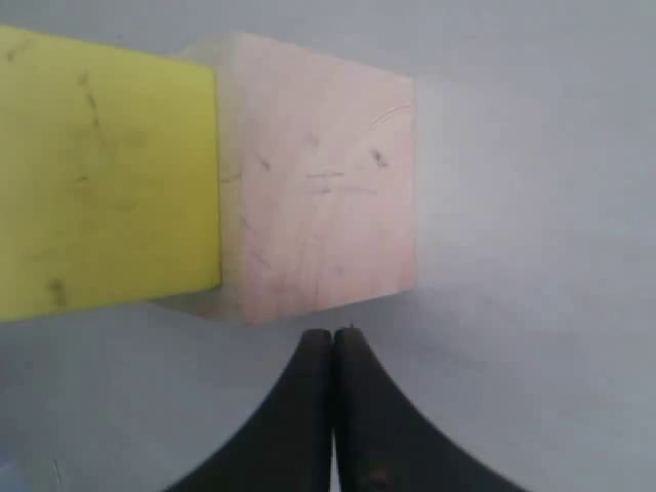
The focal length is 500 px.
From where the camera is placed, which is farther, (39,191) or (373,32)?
(373,32)

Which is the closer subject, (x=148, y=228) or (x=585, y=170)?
(x=148, y=228)

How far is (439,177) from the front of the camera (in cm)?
18.0

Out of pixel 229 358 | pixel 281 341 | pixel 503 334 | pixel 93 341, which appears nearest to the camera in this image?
pixel 503 334

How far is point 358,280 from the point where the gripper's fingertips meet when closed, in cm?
5.1

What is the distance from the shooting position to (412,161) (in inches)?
7.32

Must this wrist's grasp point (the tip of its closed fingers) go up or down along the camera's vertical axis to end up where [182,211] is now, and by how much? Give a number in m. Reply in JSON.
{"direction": "up", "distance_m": 0.037}

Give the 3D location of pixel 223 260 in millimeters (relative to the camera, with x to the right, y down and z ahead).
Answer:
(-28, 10, 139)

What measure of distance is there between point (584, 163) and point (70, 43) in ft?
0.446

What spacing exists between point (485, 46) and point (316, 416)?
0.134 meters

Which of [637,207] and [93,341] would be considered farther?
[93,341]

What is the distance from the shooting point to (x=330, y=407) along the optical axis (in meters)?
0.097

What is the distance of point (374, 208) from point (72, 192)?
0.094 m

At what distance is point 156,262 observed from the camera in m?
0.128

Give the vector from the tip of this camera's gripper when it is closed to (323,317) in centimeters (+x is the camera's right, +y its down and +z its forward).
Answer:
(-0.3, 0.7, 10.5)

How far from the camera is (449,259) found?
0.586ft

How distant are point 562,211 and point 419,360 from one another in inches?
2.97

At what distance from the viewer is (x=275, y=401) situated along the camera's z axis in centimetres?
8.5

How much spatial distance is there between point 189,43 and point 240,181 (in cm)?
19.6

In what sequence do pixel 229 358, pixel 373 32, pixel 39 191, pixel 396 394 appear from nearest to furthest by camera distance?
pixel 396 394 → pixel 39 191 → pixel 373 32 → pixel 229 358

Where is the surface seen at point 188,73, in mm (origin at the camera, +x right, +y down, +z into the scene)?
(-35, -39, 131)

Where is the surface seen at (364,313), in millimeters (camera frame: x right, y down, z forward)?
(16, 36, 208)

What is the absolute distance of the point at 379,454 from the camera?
6.9 centimetres

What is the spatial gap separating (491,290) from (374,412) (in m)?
0.099

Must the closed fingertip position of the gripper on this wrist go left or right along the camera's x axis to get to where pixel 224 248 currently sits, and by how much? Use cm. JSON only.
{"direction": "left", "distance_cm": 2.9}

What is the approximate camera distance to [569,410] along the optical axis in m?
0.152

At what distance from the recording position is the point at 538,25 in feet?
0.504
